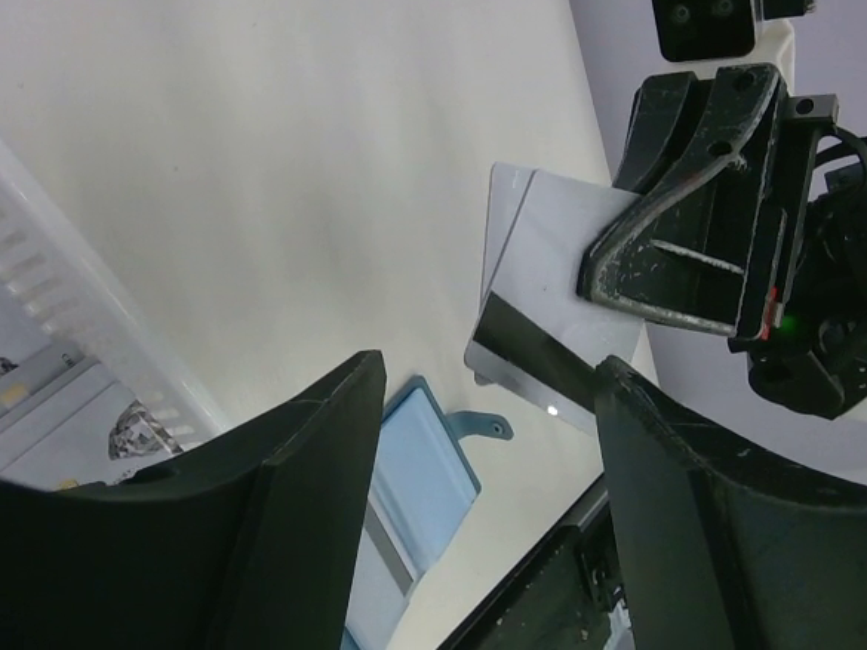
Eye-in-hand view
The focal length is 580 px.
Q: State the lateral offset of the long white slotted plastic tray @ column 64, row 286 with respect to the gripper tips.
A: left: 169 mm
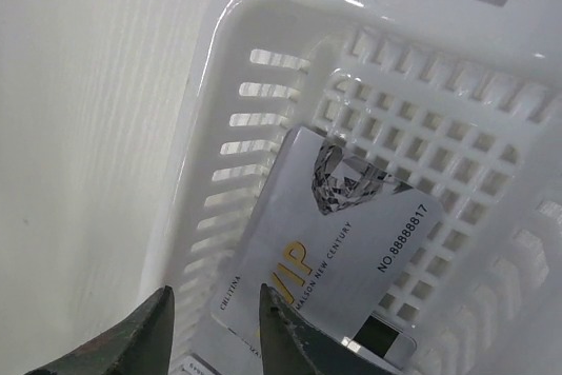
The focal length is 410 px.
Q: State the lateral offset of the long white slotted plastic tray @ column 438, row 82 with respect to the gripper tips.
A: right: 61 mm
